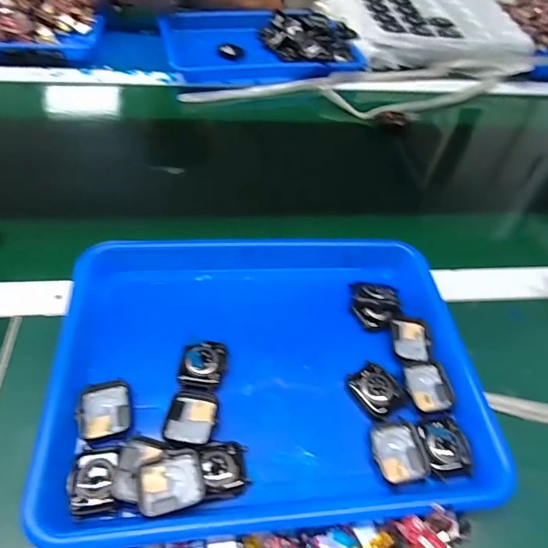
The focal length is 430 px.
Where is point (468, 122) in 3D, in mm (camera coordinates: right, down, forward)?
(689, -536, 1532)

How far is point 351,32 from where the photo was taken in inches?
30.56

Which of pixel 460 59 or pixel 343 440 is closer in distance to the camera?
pixel 343 440

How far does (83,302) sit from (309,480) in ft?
0.749

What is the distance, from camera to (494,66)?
2.490 feet

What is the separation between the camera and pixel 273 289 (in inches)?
16.97

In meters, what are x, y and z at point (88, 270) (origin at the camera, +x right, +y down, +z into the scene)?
(-0.161, -0.003, 0.375)

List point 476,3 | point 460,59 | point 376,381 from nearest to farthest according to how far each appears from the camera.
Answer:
point 376,381 → point 460,59 → point 476,3

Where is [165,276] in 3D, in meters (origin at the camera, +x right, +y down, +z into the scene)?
(-0.102, 0.003, 0.407)

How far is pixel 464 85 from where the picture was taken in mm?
718

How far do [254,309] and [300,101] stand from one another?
42.8 centimetres

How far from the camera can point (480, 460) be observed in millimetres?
318

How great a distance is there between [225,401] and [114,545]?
115 mm

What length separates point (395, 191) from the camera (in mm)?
1739

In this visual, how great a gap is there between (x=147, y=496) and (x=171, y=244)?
225mm

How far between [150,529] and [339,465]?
13.5 centimetres

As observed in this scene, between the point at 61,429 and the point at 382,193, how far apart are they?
1558 millimetres

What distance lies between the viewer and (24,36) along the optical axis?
2.308 ft

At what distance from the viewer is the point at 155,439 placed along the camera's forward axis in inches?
12.00

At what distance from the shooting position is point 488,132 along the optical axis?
153.3 centimetres

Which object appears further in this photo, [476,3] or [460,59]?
[476,3]

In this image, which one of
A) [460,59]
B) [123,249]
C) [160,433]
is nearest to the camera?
[160,433]

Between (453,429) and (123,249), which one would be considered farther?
(123,249)
